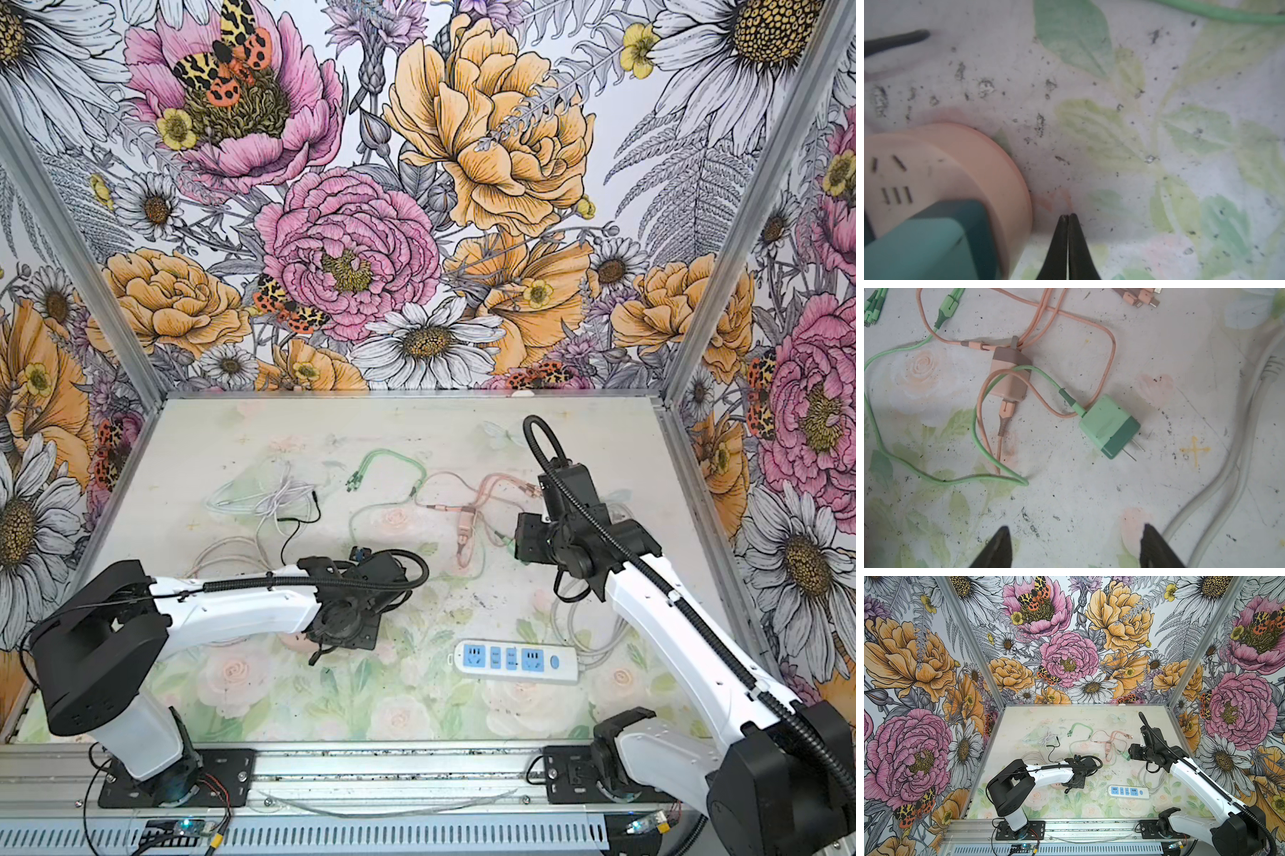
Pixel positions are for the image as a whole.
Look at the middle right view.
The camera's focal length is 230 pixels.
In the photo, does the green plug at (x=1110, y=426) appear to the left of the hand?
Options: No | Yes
No
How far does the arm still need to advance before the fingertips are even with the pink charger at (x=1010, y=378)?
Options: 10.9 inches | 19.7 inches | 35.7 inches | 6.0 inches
6.0 inches
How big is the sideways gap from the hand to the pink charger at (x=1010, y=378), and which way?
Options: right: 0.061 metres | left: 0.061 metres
left: 0.061 metres
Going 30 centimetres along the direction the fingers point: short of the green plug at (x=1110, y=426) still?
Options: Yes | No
No
